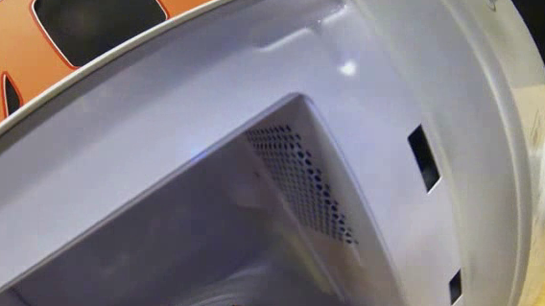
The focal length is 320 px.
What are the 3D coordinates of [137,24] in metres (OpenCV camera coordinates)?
(-0.220, -0.263, 0.457)

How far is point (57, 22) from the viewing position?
39.5 centimetres

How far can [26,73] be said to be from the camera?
0.373m

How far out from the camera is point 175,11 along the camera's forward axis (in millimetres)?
485

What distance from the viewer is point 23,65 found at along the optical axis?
371 millimetres

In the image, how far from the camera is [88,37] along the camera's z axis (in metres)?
0.421

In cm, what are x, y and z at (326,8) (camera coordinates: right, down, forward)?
(1.5, -3.9, 6.6)

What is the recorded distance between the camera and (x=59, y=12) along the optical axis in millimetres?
396

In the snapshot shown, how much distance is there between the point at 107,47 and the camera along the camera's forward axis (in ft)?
1.426

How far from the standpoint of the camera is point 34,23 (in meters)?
0.375

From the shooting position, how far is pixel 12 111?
360 millimetres
